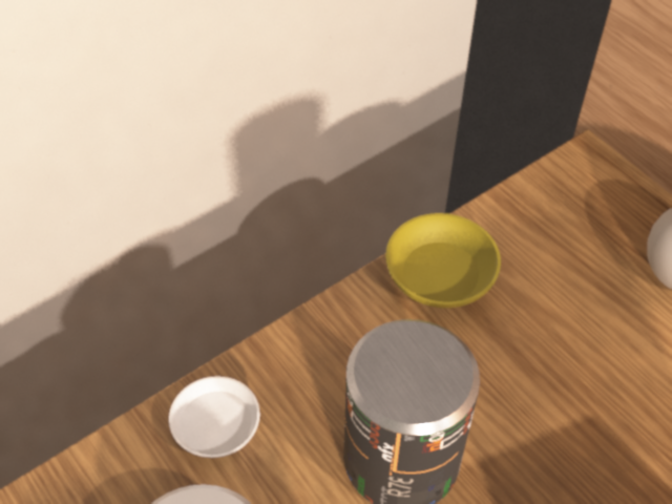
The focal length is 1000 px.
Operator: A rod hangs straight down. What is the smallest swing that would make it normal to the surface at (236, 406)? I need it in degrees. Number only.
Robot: 0
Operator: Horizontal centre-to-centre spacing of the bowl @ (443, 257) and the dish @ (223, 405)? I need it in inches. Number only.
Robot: 8
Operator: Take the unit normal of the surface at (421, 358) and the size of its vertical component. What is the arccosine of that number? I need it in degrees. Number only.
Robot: 0
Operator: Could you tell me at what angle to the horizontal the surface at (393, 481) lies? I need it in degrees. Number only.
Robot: 90
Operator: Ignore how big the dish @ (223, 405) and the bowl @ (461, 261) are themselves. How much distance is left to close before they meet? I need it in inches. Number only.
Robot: 5
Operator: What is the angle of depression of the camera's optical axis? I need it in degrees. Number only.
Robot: 52
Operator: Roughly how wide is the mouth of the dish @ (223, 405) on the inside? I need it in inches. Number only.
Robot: 2
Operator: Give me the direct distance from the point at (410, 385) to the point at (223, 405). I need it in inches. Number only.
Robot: 6
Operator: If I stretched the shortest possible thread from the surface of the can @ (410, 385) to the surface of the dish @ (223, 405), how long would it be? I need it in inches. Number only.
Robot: 2
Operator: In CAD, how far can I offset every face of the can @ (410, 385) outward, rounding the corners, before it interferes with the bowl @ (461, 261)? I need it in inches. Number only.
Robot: 3
